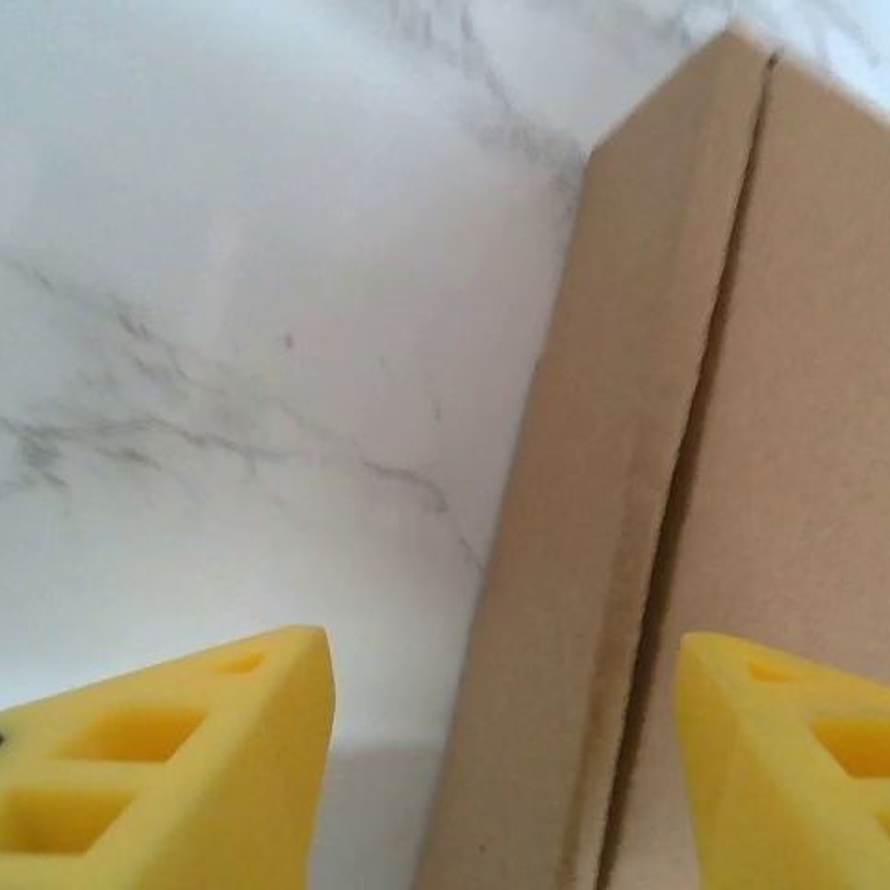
tool tip to the box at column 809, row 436 ... 0.064 m
